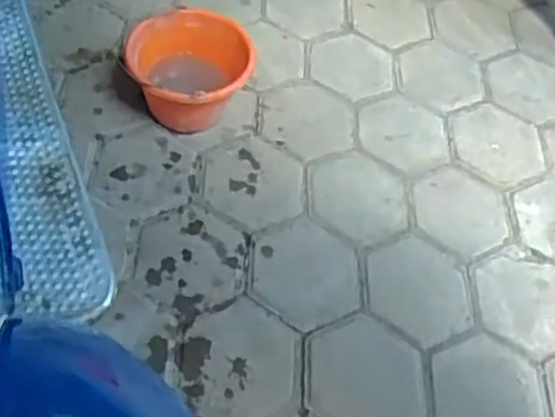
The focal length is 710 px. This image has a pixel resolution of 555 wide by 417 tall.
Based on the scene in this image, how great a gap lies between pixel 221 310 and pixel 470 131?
0.68m

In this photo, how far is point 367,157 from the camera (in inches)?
56.65

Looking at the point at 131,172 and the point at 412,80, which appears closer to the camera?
the point at 131,172

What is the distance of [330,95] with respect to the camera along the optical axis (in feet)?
4.97

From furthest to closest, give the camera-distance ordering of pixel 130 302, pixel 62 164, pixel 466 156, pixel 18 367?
1. pixel 466 156
2. pixel 130 302
3. pixel 62 164
4. pixel 18 367

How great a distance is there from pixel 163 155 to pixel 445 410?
668mm

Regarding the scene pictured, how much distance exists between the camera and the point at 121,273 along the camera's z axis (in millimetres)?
1229

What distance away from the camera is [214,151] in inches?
55.07

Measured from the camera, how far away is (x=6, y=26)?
1172mm

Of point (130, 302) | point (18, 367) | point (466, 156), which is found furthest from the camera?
point (466, 156)

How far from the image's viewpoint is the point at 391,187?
4.610 ft

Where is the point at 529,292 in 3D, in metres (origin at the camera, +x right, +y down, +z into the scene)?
(0.446, 0.147, 1.342)

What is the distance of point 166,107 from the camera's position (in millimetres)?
1323

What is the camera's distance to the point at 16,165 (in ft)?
3.47

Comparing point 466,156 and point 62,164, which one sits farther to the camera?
point 466,156

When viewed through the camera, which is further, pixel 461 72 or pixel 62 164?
pixel 461 72

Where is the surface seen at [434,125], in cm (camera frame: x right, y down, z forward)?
(32.6, -17.4, 151.6)

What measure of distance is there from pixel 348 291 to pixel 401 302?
95 millimetres

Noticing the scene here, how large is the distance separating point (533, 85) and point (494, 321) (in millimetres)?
567

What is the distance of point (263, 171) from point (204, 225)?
0.17 meters

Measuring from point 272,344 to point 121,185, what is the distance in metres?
0.40

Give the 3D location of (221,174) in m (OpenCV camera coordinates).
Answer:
(-0.108, -0.067, 1.370)

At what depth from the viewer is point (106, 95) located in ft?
4.68
